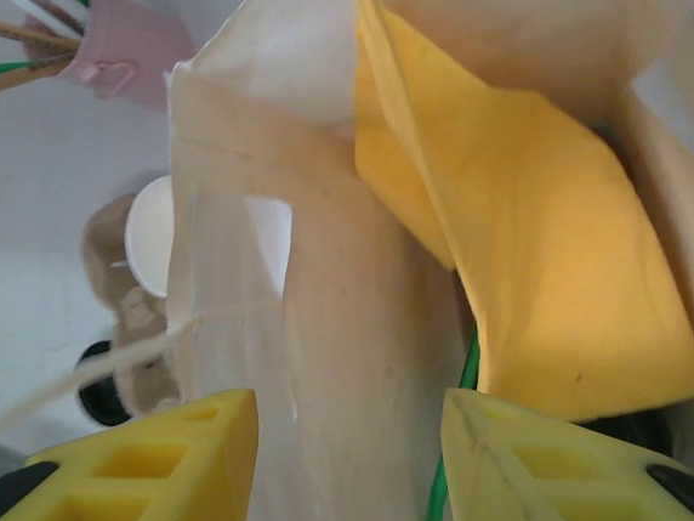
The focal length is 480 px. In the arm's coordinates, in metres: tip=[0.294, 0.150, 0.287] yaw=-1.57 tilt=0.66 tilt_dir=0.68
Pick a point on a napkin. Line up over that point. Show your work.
Napkin: pixel (528, 255)
Where the gripper would land: (517, 301)
Offset right in the picture ≈ 0.023 m
Offset up in the picture ≈ 0.032 m
Picture right, in the arm's axes = (cos(yaw), sin(yaw)) = (cos(-1.57), sin(-1.57)) = (0.001, -1.000)
Picture up, in the arm's axes = (-sin(yaw), cos(yaw)) = (1.000, 0.001)
Move = offset right · picture right + offset up · picture up = 0.023 · (0.001, -1.000) + 0.032 · (1.000, 0.001) = (0.032, -0.023) m
Goal = tip + move = (0.294, 0.150) + (0.032, -0.023) = (0.326, 0.127) m
Length of the move = √(0.032² + (-0.023)²) = 0.039 m
Lined up to begin with (within 0.02 m)? 0.039 ≥ 0.02, so no
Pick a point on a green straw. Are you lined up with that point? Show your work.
Green straw: pixel (436, 505)
Where the gripper would land: (517, 301)
Offset right in the picture ≈ -0.021 m
Offset up in the picture ≈ -0.085 m
Picture right, in the arm's axes = (cos(yaw), sin(yaw)) = (cos(-1.57), sin(-1.57)) = (0.001, -1.000)
Picture up, in the arm's axes = (-sin(yaw), cos(yaw)) = (1.000, 0.001)
Move = offset right · picture right + offset up · picture up = -0.021 · (0.001, -1.000) + (-0.085) · (1.000, 0.001) = (-0.085, 0.021) m
Goal = tip + move = (0.294, 0.150) + (-0.085, 0.021) = (0.209, 0.171) m
Length of the move = √((-0.085)² + 0.021²) = 0.088 m
Lined up (within 0.02 m)? 0.088 ≥ 0.02, so no
